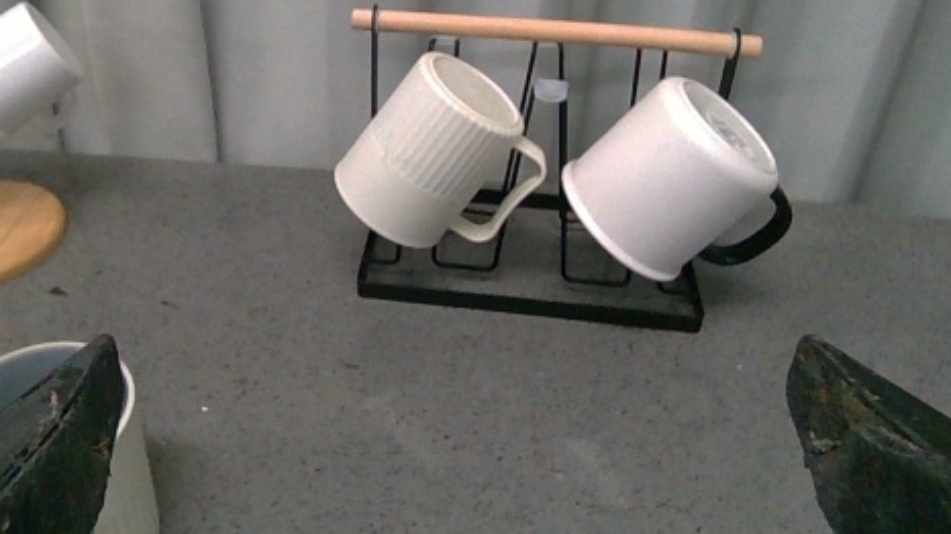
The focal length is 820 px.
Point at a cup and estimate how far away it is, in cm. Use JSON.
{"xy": [445, 129], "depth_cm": 45.7}
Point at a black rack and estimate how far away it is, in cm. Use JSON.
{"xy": [541, 268], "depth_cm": 56.4}
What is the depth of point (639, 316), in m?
0.516
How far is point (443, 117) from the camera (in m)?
0.454
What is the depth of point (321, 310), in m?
0.531
